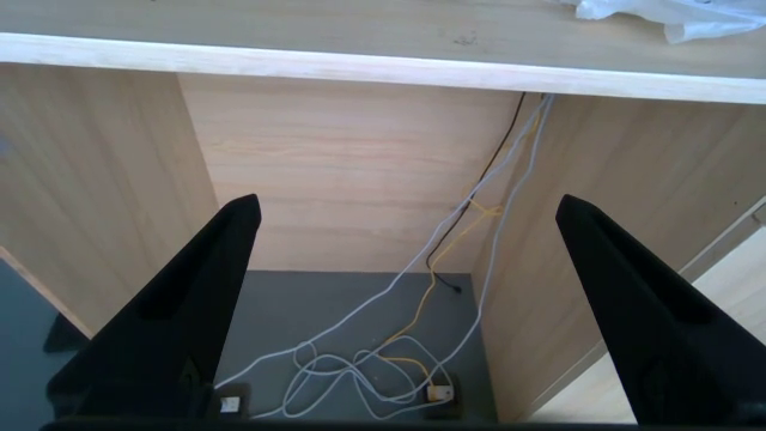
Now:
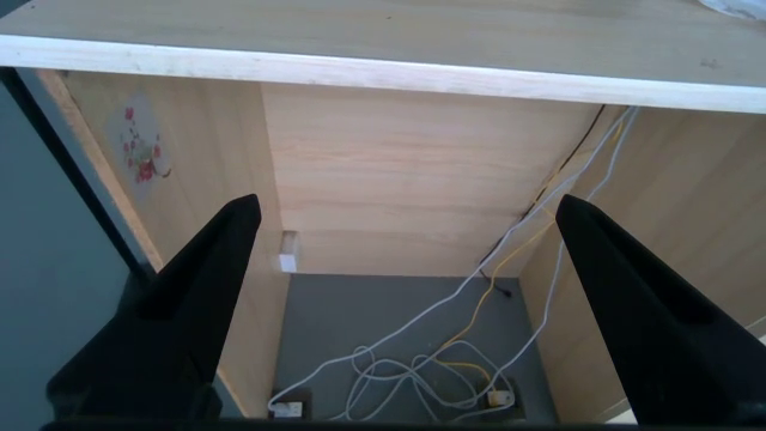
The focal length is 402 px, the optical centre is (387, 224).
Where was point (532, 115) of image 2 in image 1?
[453, 108]
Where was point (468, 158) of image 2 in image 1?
[397, 152]
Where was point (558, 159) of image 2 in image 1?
[488, 153]
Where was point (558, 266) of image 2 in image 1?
[492, 260]
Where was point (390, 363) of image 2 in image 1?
[332, 358]
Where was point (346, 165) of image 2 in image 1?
[276, 159]
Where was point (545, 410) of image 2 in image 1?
[483, 404]
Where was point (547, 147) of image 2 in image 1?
[475, 140]
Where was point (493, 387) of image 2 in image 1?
[431, 381]
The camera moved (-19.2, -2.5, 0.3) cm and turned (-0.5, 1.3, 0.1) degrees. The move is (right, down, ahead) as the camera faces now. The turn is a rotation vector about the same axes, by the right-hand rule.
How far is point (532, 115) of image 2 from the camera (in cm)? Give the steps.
Match in image 1: (453, 108)
Lens distortion: small
Without the rotation = (453, 108) rotated by (0.5, -1.3, -0.1) degrees = (444, 104)
Shift in x = 444 - 532 = -88 px
Pixels from centre = 444 - 387 = 57 px
Depth = (focal length * move right - pixels from centre * move ahead) / shift = (402 * (-19.2) - 57 * 0.3) / (-88) = (-7718.4 - 17.1) / (-88) = -7735.5 / (-88) = 87.9 cm
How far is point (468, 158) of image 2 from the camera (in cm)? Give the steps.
Match in image 1: (397, 152)
Lens distortion: small
Without the rotation = (397, 152) rotated by (0.5, -1.3, -0.1) degrees = (388, 148)
Shift in x = 388 - 468 = -80 px
Pixels from centre = 388 - 387 = 1 px
Depth = (focal length * move right - pixels from centre * move ahead) / shift = (402 * (-19.2) - 1 * 0.3) / (-80) = (-7718.4 - 0.3) / (-80) = -7718.7 / (-80) = 96.5 cm
